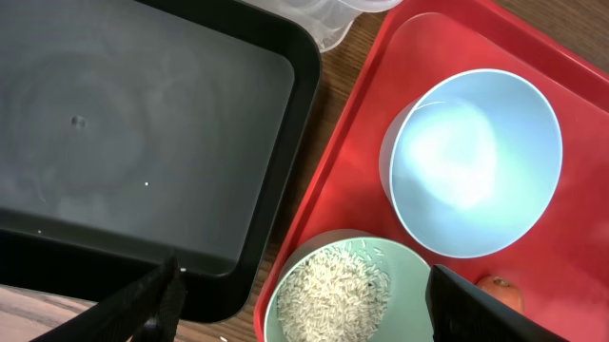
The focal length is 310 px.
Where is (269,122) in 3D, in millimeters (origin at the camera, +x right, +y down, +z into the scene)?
(-25, -35, 216)

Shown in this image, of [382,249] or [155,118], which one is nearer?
[155,118]

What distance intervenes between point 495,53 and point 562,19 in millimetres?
64

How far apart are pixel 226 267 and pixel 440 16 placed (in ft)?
0.787

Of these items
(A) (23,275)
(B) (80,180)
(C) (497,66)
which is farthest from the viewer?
(C) (497,66)

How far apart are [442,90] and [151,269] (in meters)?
0.236

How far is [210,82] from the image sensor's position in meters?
0.206

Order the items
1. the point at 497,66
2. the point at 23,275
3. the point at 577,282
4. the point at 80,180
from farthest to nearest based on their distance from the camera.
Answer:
the point at 577,282 > the point at 497,66 > the point at 80,180 > the point at 23,275

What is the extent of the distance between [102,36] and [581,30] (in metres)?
0.350

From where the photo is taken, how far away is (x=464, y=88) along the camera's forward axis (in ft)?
0.679

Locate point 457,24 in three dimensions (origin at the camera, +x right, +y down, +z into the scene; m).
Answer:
(0.111, -0.108, 0.223)

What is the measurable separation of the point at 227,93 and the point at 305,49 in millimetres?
62

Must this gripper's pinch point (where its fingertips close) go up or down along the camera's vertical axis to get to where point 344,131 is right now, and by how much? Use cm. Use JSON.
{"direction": "up", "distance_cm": 6.2}

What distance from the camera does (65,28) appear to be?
7.41 inches

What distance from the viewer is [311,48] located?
0.176 metres

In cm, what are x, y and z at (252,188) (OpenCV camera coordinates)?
(-3.8, 1.2, 22.2)

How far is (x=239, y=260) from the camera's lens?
228mm

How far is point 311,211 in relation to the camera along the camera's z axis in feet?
0.754

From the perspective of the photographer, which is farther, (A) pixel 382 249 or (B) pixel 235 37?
(A) pixel 382 249

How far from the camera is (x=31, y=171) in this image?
19.9cm

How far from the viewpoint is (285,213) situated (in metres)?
0.229

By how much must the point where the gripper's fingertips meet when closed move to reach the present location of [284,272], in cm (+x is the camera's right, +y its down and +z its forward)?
(-1.3, 3.4, 11.2)

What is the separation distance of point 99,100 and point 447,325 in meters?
0.224

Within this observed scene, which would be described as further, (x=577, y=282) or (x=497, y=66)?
(x=577, y=282)

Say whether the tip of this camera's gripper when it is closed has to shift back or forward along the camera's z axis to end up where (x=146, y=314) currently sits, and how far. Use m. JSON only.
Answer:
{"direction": "back", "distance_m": 0.019}

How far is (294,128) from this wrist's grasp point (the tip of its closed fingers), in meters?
0.120

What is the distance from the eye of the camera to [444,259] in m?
0.256
